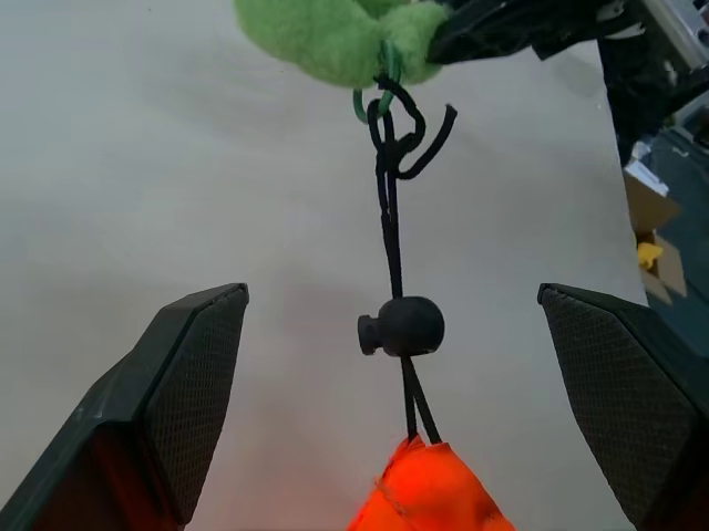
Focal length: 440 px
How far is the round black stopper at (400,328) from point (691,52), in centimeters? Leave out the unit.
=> 14.6
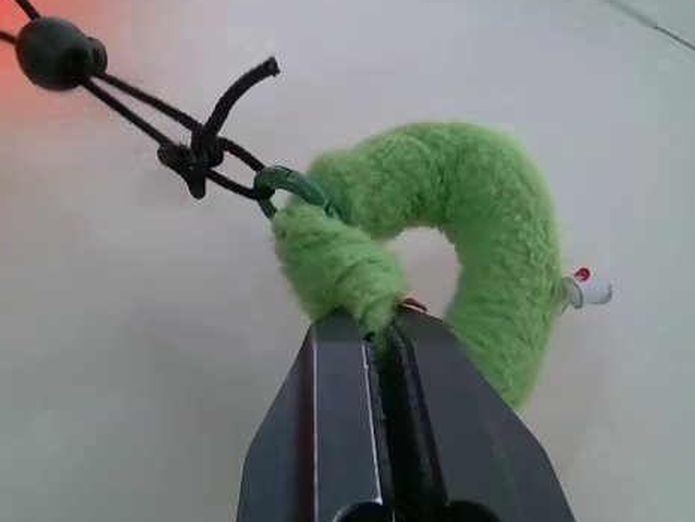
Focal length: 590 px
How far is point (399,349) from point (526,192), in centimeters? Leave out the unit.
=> 5.1
